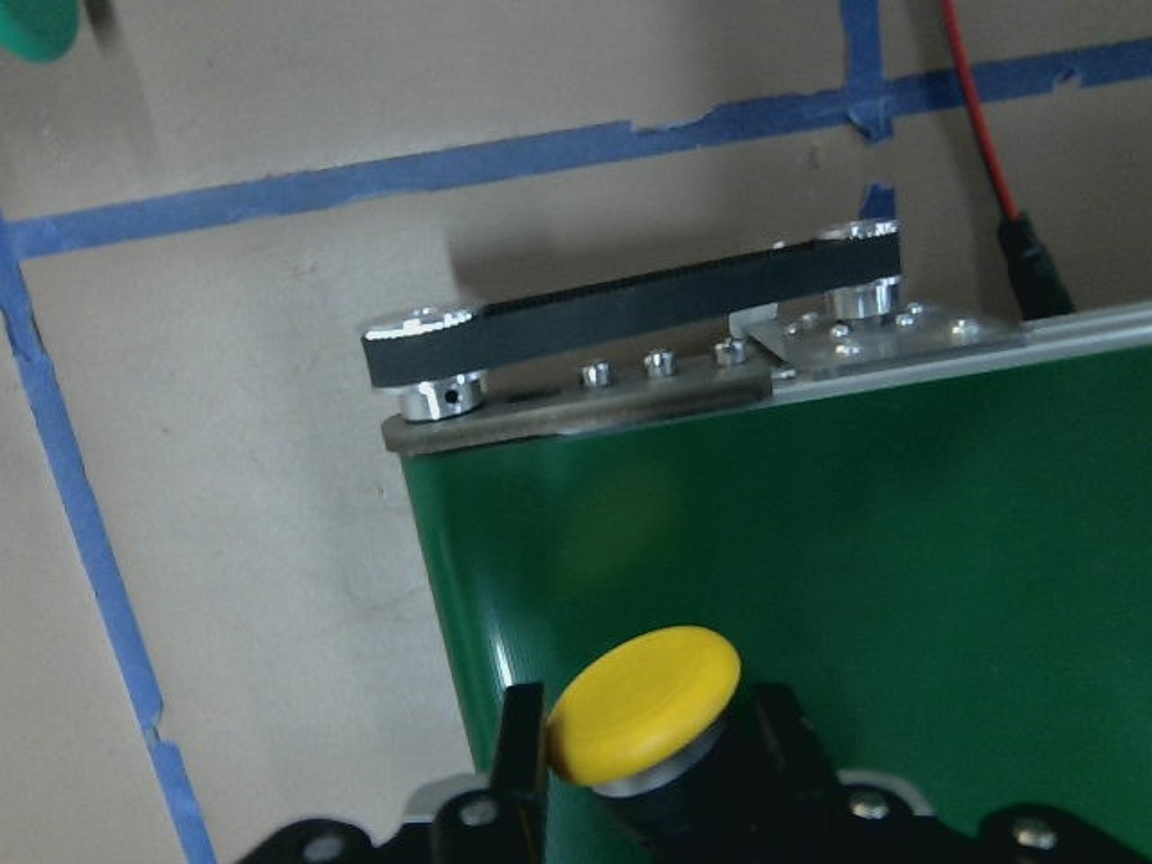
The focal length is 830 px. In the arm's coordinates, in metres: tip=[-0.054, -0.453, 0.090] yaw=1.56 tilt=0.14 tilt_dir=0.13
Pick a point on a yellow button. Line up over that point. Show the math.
Yellow button: at (641, 702)
Spot straight below the gripper: (645, 734)
Error right in the image ≈ -0.002 m
Error up in the image ≈ 0.018 m
Image right, in the arm's axes = (cos(yaw), sin(yaw)) = (cos(1.56), sin(1.56)) = (0.011, 1.000)
Image up, in the arm's axes = (-sin(yaw), cos(yaw)) = (-1.000, 0.011)
Move = error right · image right + error up · image up = -0.002 · (0.011, 1.000) + 0.018 · (-1.000, 0.011) = (-0.018, -0.002) m
Goal = tip + move = (-0.054, -0.453) + (-0.018, -0.002) = (-0.072, -0.455) m
Length of the move = √((-0.018)² + (-0.002)²) = 0.018 m
Lined up already (within 0.02 m)? 0.018 < 0.02, so yes
